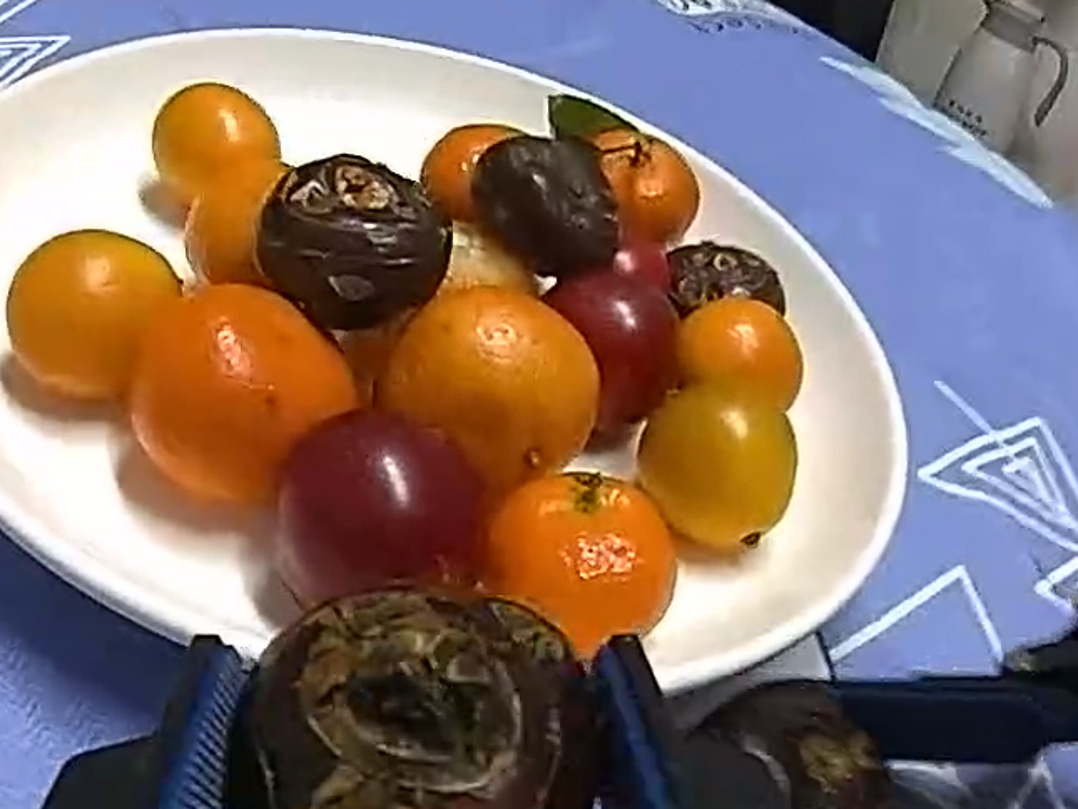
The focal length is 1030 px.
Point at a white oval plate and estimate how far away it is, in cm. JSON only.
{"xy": [50, 159], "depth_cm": 27.0}
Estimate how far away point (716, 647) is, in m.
0.18
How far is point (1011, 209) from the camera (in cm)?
45.7
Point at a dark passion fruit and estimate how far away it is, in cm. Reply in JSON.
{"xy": [422, 747], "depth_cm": 10.4}
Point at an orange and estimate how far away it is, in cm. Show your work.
Pixel: (236, 378)
Edges: (159, 469), (299, 312)
Apparent size = √((299 − 159)² + (469 − 312)²) = 210 px
Actual size ≈ 4.0 cm
Depth = focal length × actual size / apparent size = 1030 × 4.0 / 210 = 19.6 cm
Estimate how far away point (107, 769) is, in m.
0.09
